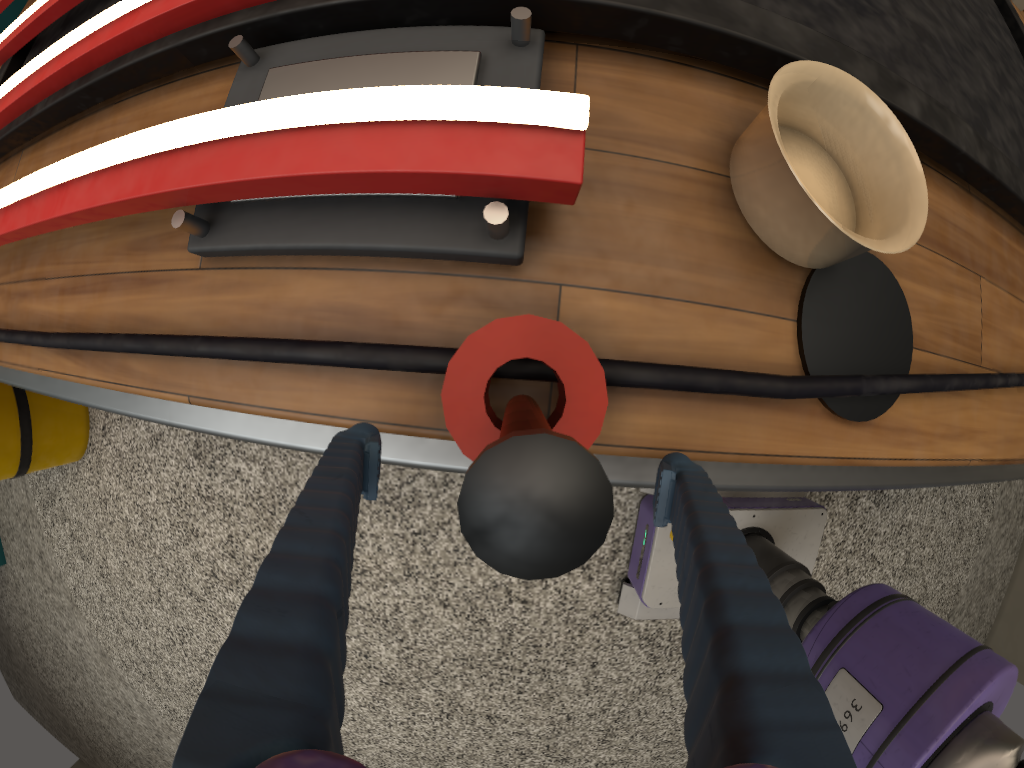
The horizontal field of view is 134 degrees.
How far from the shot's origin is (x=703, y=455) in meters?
0.335

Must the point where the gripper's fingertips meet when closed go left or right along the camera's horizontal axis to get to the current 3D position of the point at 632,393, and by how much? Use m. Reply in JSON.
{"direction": "right", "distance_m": 0.089}

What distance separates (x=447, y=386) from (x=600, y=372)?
0.329 feet

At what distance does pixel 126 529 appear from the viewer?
1.276m

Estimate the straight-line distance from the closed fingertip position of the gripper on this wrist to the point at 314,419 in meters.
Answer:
0.176

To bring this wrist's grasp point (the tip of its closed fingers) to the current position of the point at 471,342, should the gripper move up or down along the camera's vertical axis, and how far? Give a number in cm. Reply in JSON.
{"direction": "up", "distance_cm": 8.8}

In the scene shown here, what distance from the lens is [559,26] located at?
29.5 centimetres

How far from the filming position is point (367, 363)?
31.0 cm

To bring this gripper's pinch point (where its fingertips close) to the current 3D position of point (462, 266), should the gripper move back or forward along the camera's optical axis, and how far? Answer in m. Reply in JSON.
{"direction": "forward", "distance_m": 0.032}

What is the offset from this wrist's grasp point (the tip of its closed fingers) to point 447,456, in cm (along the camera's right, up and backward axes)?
(-6.3, -0.4, -9.0)

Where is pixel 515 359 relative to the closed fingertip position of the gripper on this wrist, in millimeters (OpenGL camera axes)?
(-2, 79, -12)

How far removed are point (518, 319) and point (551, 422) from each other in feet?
0.253

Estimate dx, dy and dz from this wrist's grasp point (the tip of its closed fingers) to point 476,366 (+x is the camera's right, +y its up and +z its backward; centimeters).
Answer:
(-2.8, 7.3, 1.4)

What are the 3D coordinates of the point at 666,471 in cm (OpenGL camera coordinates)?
(9.5, -5.4, -25.4)

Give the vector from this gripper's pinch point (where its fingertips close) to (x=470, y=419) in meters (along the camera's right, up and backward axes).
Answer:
(-0.032, 0.038, 0.013)

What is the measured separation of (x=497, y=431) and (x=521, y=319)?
0.074 meters

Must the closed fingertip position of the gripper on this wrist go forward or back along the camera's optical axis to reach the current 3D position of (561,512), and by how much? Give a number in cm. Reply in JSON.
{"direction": "back", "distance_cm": 19.7}

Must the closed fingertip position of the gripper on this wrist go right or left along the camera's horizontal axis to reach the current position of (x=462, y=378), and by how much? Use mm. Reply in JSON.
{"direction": "left", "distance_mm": 37}

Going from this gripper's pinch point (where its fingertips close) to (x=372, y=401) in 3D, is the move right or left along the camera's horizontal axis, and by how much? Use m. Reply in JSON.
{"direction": "left", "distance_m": 0.115}

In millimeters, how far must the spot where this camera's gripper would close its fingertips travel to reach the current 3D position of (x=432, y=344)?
118
